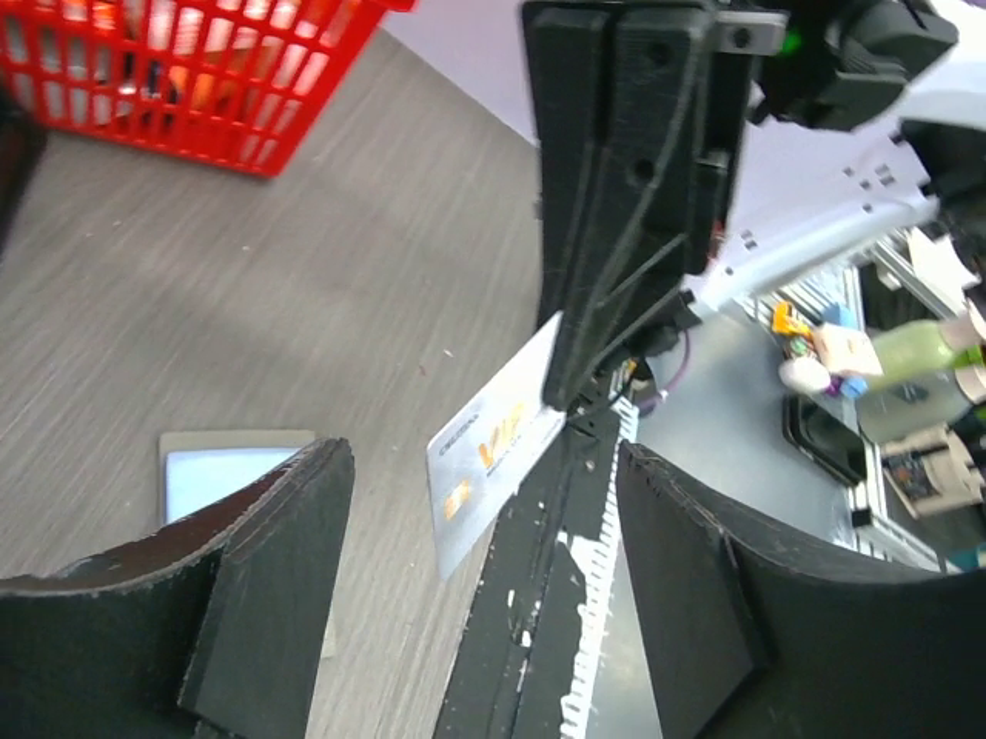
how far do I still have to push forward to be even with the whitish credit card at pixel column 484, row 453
2 cm

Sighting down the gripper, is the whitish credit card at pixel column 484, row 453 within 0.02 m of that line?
no

